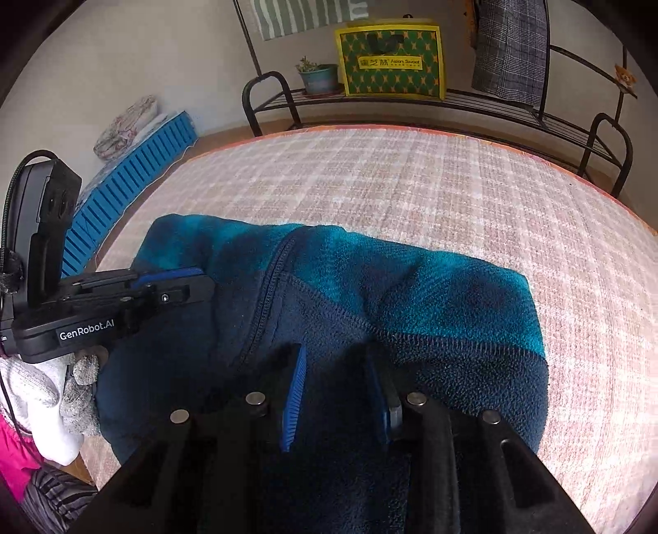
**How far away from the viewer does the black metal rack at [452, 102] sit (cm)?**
Roughly 59.3 centimetres.

